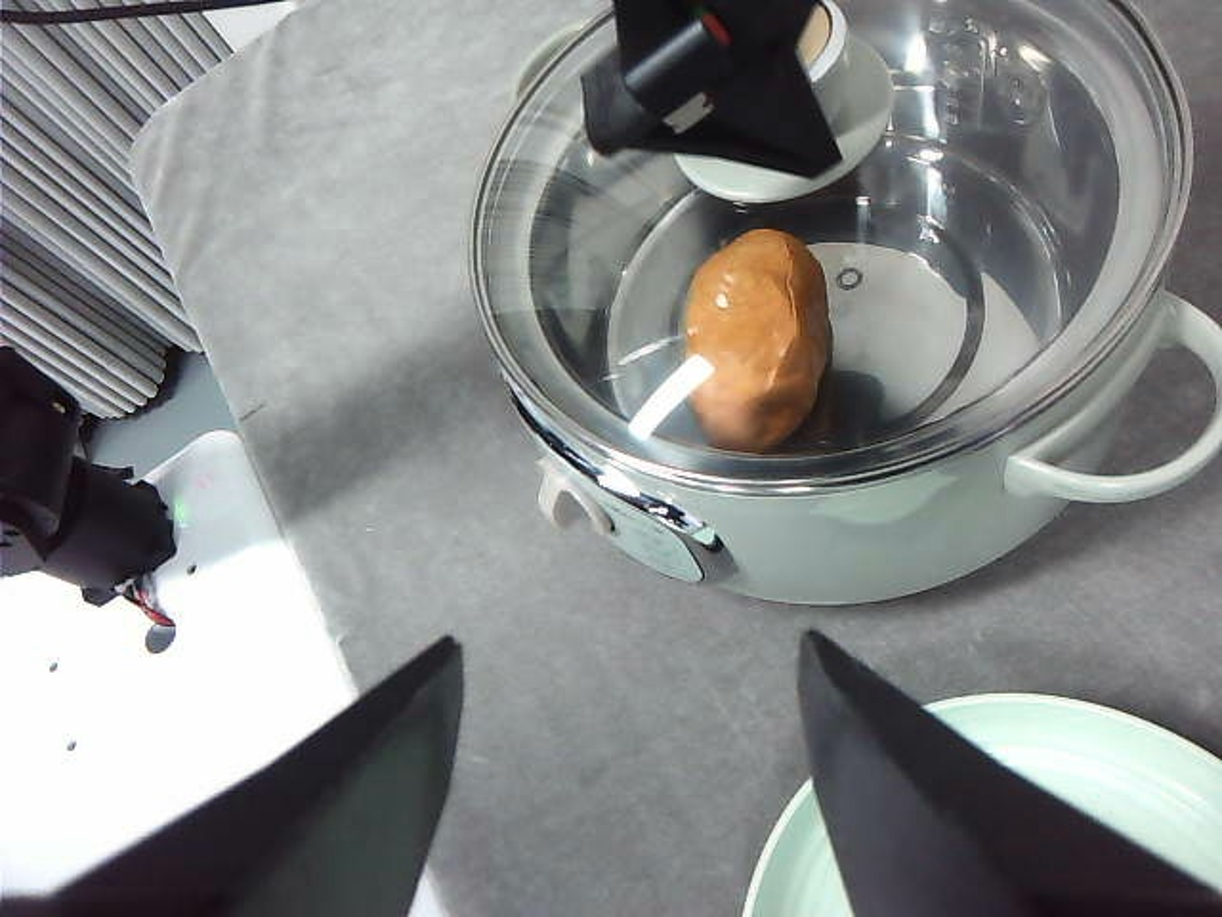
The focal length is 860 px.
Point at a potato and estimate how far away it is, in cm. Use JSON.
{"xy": [757, 297], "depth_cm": 32.6}
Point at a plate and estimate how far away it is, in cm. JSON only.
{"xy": [1110, 763], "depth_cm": 30.8}
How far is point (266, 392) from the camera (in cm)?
52.1
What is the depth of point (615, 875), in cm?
35.3
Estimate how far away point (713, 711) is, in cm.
36.8
